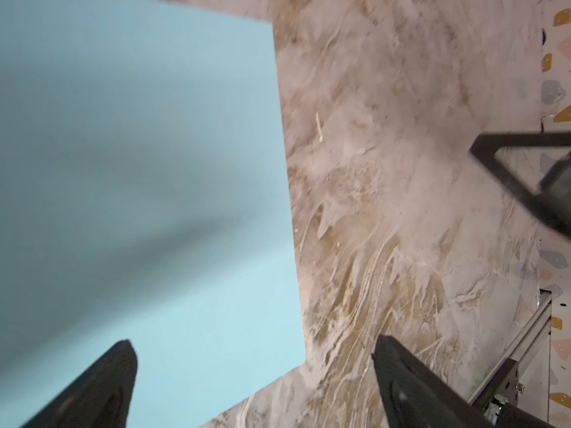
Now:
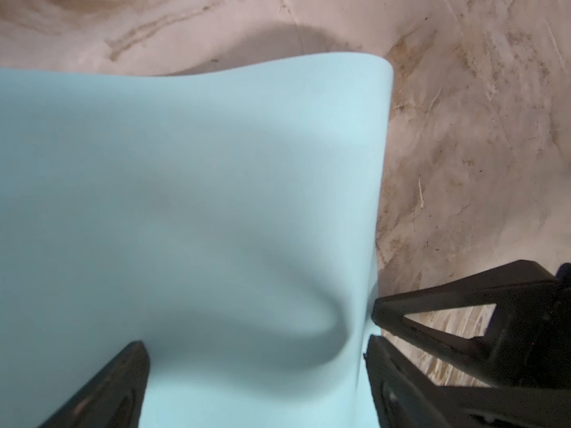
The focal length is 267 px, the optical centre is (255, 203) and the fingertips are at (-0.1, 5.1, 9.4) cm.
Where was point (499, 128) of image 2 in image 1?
[404, 80]
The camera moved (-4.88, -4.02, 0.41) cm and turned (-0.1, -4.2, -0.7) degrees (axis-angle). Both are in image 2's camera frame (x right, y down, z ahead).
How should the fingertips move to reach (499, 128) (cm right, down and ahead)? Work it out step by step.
Same point in image 1: (404, 80)
Lens distortion: small
Without the rotation = (404, 80) rotated by (0.1, 4.2, 0.7) degrees = (433, 76)
Parallax in x = 433 - 499 = -66 px
Pixels from centre = 433 - 255 = 178 px
Depth = (focal length * move right - pixels from centre * move ahead) / parallax = (267 * (-4.88) - 178 * 0.41) / (-66) = (-1302.96 - 72.98) / (-66) = -1375.94 / (-66) = 20.8 cm
Right of the camera ≈ 19.1 cm
Down from the camera ≈ -5.5 cm
Offset = (right, down, depth) - fingertips = (19.1, -5.5, 20.8) - (-0.1, 5.1, 9.4) = (19.2, -10.6, 11.4) cm
Between the fingers? no
